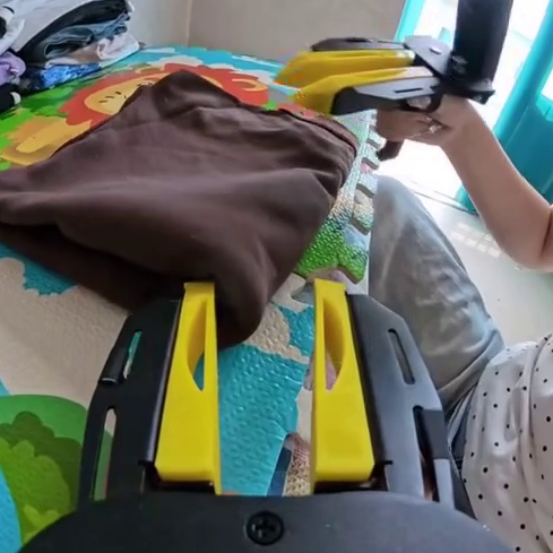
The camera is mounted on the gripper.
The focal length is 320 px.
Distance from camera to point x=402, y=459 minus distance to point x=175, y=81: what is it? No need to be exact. Approx. -0.39 m.
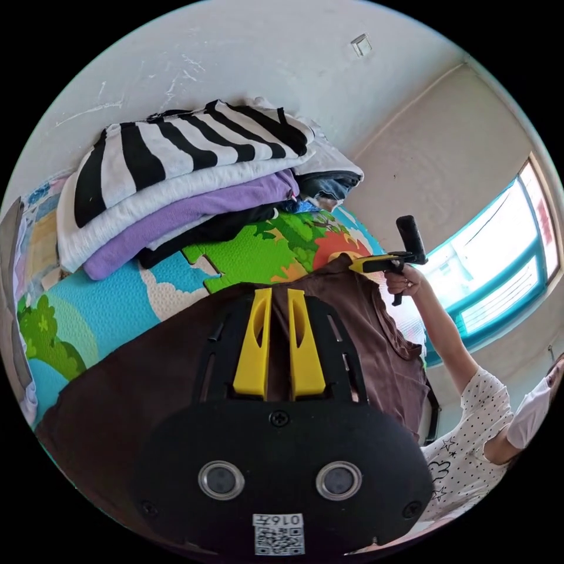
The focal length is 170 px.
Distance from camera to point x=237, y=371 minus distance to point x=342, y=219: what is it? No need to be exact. Approx. -0.69 m.
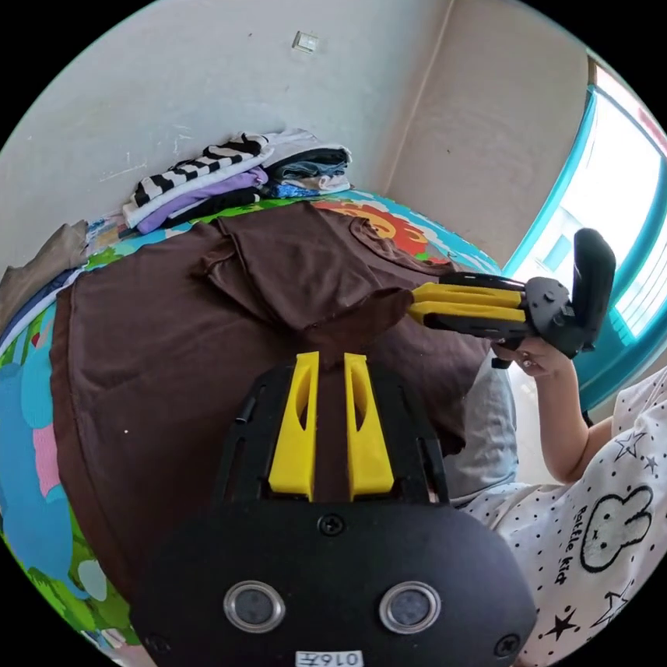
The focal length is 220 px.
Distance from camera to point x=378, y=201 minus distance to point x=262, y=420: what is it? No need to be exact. Approx. 0.87 m.
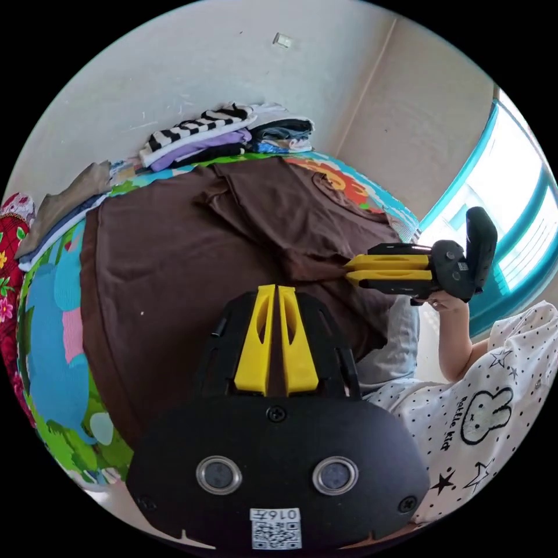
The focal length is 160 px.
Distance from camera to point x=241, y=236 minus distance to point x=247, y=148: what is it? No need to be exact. Approx. -0.37 m.
